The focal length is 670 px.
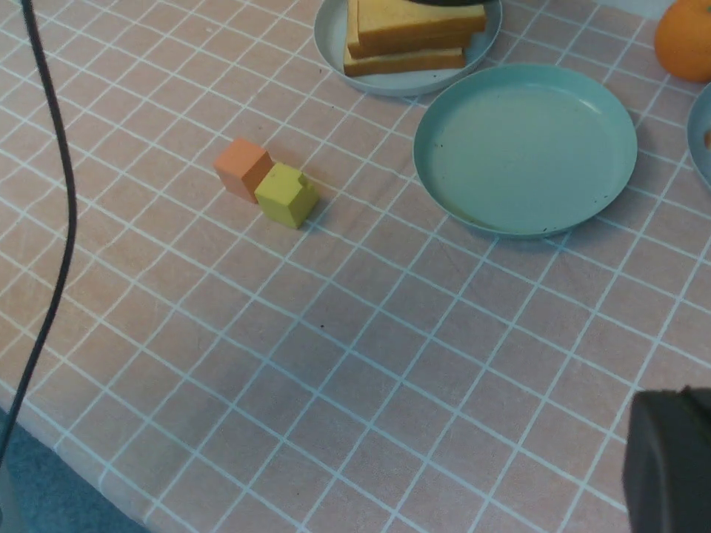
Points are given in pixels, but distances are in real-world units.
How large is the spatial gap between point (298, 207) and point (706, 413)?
49.2 centimetres

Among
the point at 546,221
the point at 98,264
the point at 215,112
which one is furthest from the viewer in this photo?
the point at 215,112

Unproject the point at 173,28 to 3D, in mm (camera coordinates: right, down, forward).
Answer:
(-197, -260, 760)

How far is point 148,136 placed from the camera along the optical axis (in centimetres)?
67.6

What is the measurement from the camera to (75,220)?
1.885 feet

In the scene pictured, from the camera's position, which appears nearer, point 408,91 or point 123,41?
point 408,91

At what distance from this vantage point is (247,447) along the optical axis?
488mm

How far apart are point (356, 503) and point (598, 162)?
0.34m

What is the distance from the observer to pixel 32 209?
0.65m

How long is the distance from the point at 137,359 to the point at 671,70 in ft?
1.73

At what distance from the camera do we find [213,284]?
22.43 inches

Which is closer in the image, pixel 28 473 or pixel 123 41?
pixel 123 41

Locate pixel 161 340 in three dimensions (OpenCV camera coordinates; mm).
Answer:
(-153, 59, 549)

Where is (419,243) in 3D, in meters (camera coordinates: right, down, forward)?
(0.053, -0.019, 0.557)

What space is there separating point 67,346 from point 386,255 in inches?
10.52

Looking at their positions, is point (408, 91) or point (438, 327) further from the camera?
point (408, 91)

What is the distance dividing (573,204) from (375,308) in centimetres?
18.6

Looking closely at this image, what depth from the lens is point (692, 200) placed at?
1.749ft

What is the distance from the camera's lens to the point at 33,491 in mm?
1352

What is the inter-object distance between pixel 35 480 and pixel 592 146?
49.45 inches

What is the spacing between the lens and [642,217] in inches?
21.00

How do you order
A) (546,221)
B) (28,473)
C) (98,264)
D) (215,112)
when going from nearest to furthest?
1. (546,221)
2. (98,264)
3. (215,112)
4. (28,473)

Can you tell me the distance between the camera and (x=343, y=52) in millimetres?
688
